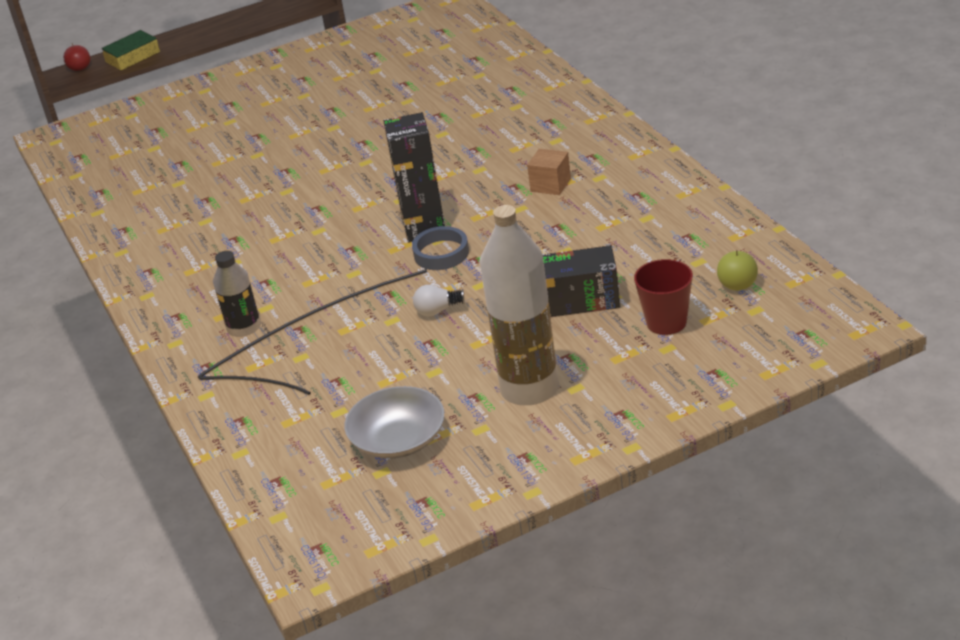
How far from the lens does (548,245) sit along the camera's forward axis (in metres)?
2.591

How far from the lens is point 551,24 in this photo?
15.459ft

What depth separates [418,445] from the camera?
217.9 centimetres

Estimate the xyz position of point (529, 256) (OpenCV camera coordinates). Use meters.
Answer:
(0.068, -0.087, 2.139)

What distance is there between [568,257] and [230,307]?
1.763ft

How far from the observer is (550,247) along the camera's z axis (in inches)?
101.79

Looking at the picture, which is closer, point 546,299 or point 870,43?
point 546,299

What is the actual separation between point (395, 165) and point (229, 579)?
0.956 metres

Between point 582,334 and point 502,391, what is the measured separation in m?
0.180

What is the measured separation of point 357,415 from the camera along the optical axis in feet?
7.433

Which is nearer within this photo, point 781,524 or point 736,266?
point 736,266

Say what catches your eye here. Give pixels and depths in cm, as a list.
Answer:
- bulb (436, 299): 244.7 cm
- cup (664, 294): 229.9 cm

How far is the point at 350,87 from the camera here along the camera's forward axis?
3.117 metres

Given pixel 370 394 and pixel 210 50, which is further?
pixel 210 50

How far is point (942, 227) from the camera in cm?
364.0

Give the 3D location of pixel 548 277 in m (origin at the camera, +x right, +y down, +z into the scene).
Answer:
(0.105, -0.065, 2.390)

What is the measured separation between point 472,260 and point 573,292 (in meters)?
0.244

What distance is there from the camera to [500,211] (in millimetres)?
2122
